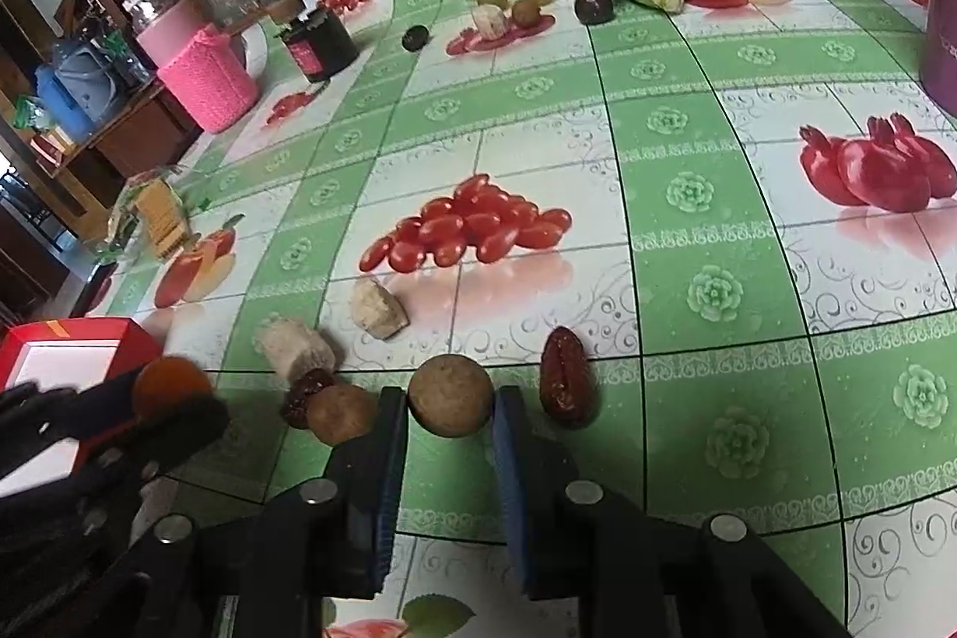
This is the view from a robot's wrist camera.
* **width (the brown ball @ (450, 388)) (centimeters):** 2
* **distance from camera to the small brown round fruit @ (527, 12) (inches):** 12
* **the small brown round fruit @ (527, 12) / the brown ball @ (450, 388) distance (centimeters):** 30
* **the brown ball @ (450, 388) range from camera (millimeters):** 110
